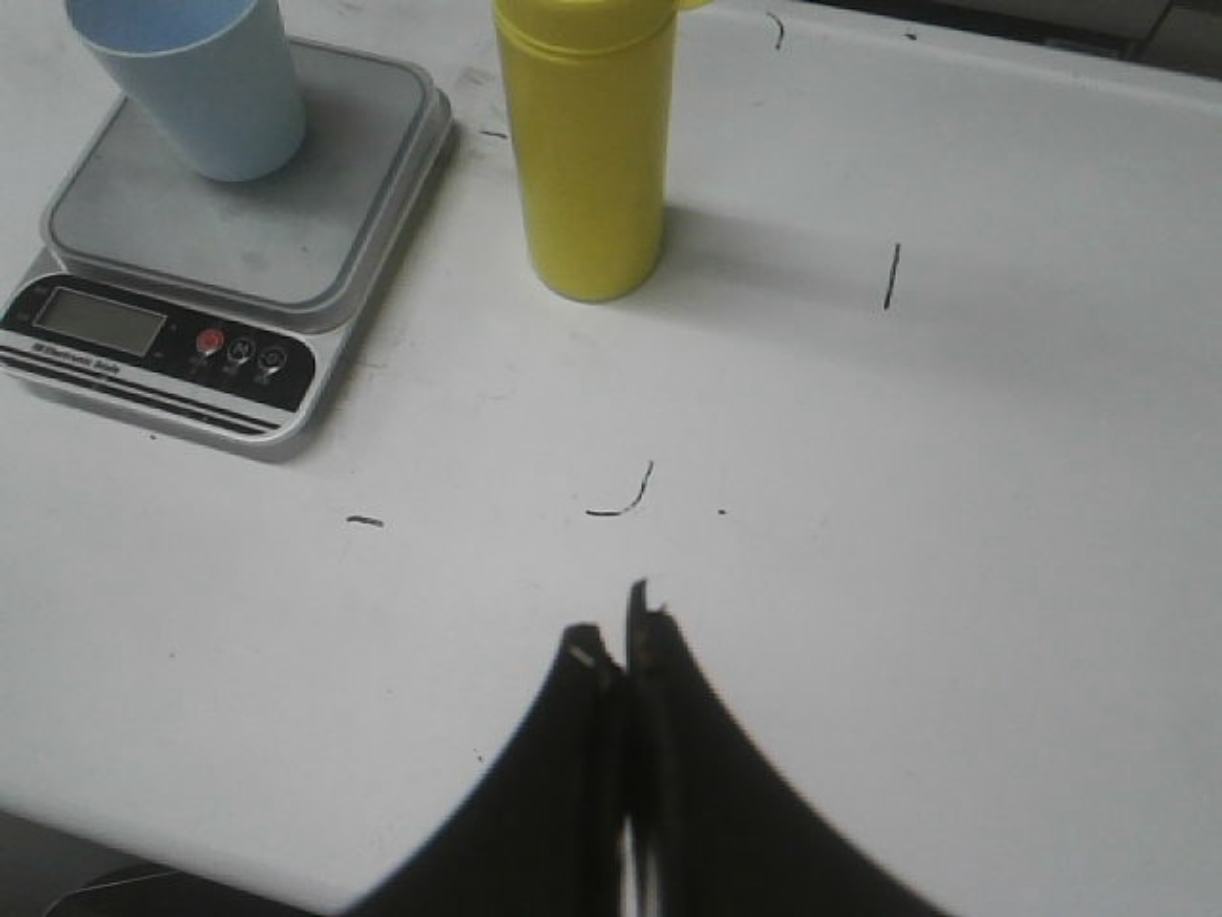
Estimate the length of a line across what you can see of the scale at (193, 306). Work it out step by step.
Actual span ≈ 14.9 cm
Edges: (80, 157), (372, 299)
Span in pixels = √((372 − 80)² + (299 − 157)²) = 325 px
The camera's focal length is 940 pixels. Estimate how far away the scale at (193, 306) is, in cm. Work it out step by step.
Distance = focal length × actual span / span in pixels = 940 × 14.9 / 325 = 43.1 cm
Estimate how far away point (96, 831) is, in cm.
34.0
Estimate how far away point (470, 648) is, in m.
0.366
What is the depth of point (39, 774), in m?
0.347
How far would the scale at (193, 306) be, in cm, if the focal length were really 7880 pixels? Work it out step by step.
Distance = focal length × actual span / span in pixels = 7880 × 14.9 / 325 = 361.3 cm
